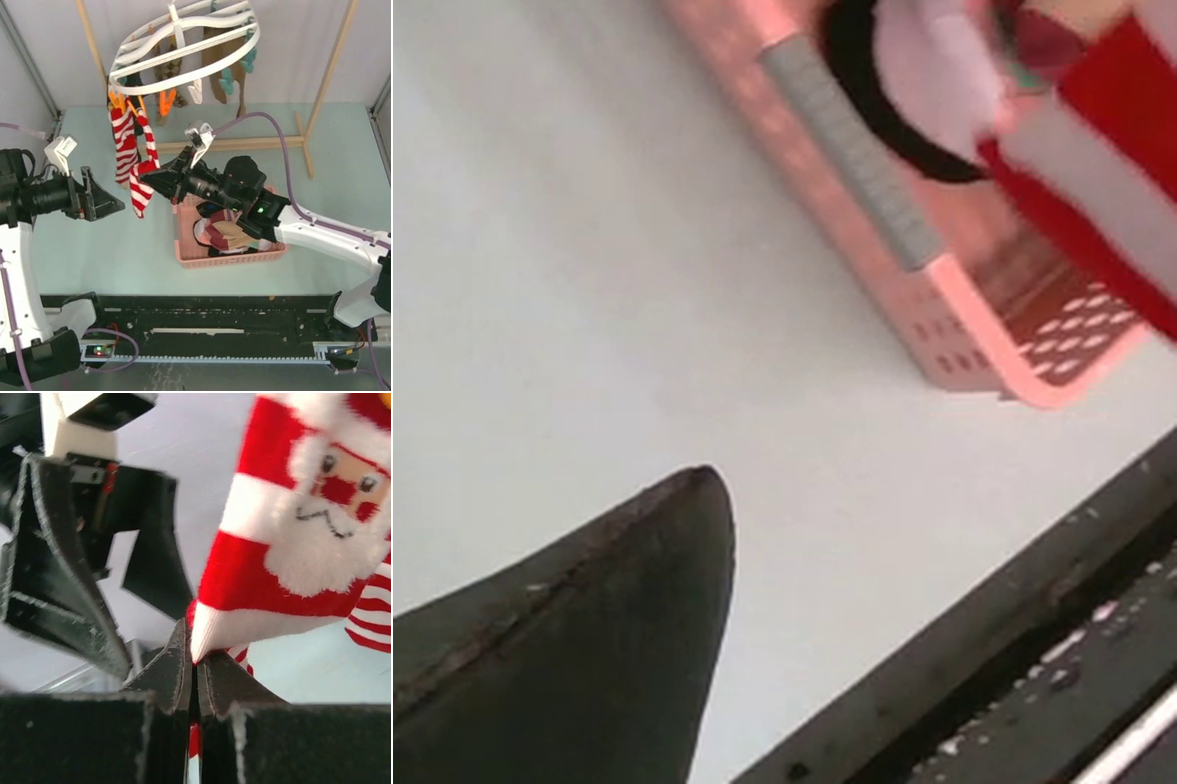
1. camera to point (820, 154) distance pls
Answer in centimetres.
Approximately 42.3 cm
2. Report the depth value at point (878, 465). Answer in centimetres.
Approximately 46.9 cm
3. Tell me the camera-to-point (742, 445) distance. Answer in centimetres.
Approximately 45.4 cm
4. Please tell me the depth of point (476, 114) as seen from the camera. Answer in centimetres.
Approximately 43.3 cm
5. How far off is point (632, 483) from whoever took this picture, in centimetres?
Approximately 44.1 cm
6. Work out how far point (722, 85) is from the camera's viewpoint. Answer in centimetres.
Approximately 45.2 cm
